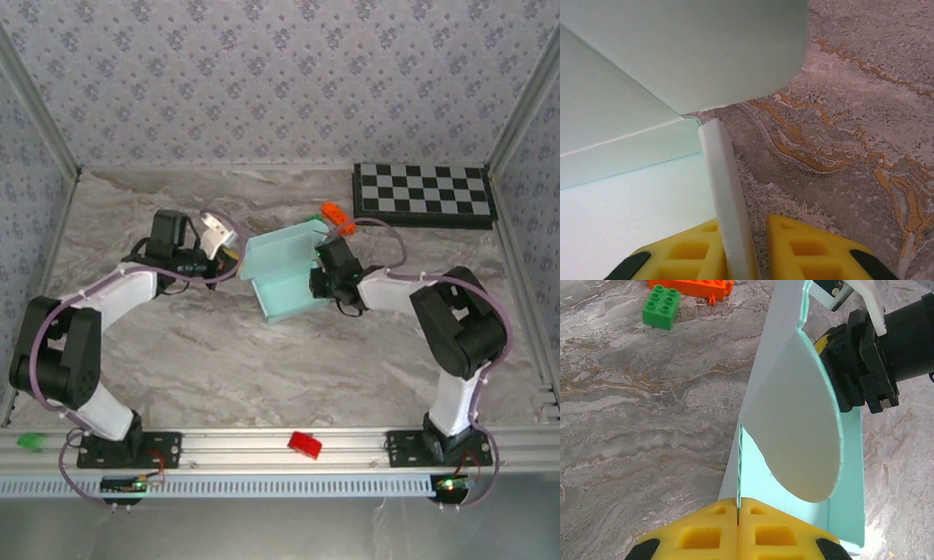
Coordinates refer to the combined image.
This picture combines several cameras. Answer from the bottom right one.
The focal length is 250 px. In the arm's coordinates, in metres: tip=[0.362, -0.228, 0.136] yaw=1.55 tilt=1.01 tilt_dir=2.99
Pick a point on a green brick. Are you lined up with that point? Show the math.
Green brick: pixel (661, 307)
Spot straight below the gripper: (706, 544)
Offset right in the image ≈ -0.066 m
Offset up in the image ≈ 0.231 m
Image right, in the arm's axes = (cos(yaw), sin(yaw)) = (cos(1.55), sin(1.55)) = (0.021, 1.000)
Image up, in the arm's axes = (-sin(yaw), cos(yaw)) = (-1.000, 0.021)
Move = offset right × image right + offset up × image up = -0.066 × (0.021, 1.000) + 0.231 × (-1.000, 0.021) = (-0.232, -0.061) m
Target = tip + move = (0.362, -0.228) + (-0.232, -0.061) = (0.130, -0.289) m
Distance to move = √((-0.232)² + (-0.061)²) = 0.240 m
Lined up (within 0.02 m)? 0.240 ≥ 0.02, so no
